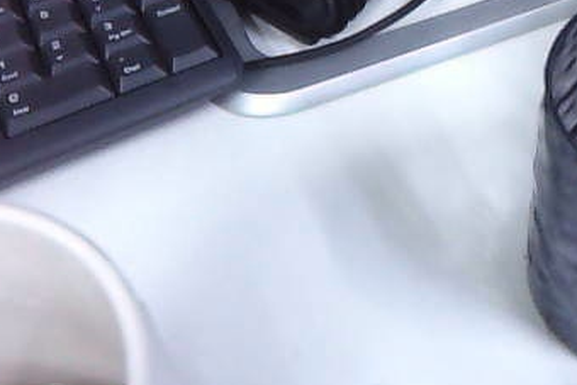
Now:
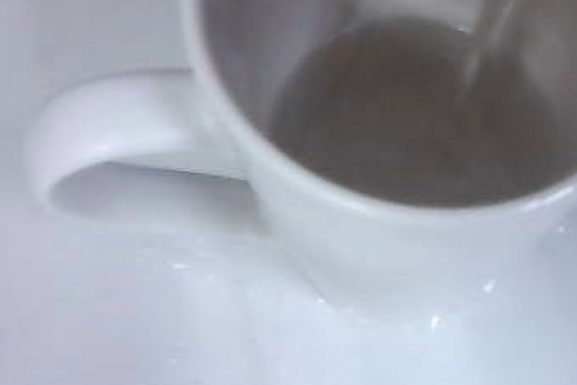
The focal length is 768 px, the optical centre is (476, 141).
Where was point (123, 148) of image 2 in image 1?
out of view
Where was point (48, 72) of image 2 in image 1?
out of view
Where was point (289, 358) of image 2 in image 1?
out of view
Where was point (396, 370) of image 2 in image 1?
out of view
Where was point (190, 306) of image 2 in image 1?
out of view
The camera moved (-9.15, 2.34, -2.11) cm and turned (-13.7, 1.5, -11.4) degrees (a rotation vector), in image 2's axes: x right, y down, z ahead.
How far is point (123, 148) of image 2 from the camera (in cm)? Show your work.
In image 1: out of view, so can't triangulate
Estimated depth ~ 14.2 cm
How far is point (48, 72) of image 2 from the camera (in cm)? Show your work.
In image 1: out of view, so can't triangulate
Estimated depth ~ 24.7 cm
